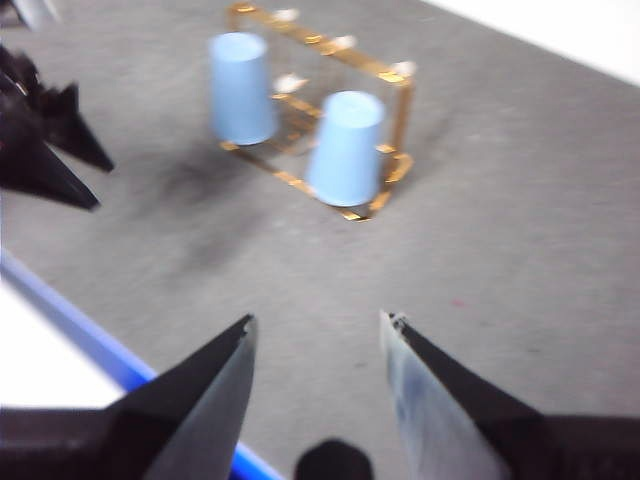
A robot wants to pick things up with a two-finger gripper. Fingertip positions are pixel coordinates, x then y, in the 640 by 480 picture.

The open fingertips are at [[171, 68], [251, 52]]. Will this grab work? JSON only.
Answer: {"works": false, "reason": "slips"}

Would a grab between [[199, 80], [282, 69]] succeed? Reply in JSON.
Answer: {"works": true}

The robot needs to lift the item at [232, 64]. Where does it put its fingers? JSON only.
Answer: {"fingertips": [[201, 79], [280, 73]]}

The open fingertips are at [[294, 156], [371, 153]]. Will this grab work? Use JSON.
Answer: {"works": false, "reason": "slips"}

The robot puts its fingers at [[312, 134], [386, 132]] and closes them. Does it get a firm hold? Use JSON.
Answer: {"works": true}

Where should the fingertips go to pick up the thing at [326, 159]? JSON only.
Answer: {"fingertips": [[308, 132], [390, 142]]}

